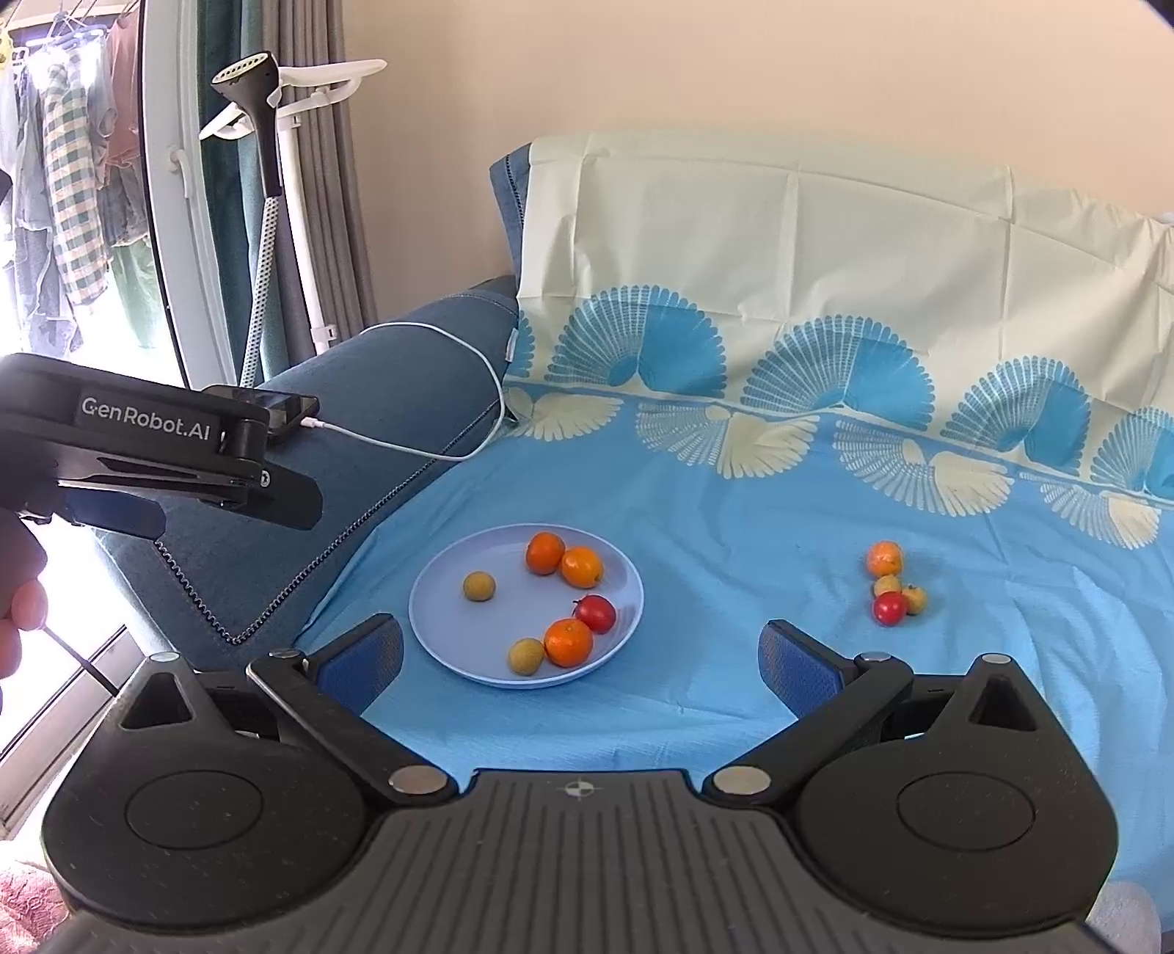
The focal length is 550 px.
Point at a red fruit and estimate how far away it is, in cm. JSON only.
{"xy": [595, 613], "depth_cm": 42.0}
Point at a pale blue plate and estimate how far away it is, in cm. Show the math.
Pixel: (441, 610)
Endpoints: (408, 606), (643, 606)
Size in pixels = 643 - 408 = 235 px
Real size ≈ 19.2 cm
Distance from the camera = focal length × real size / size in pixels = 550 × 19.2 / 235 = 44.9 cm
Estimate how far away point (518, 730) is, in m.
0.35
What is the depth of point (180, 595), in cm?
31.5
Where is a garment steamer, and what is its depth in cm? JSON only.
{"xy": [268, 147], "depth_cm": 63.4}
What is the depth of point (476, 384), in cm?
68.8
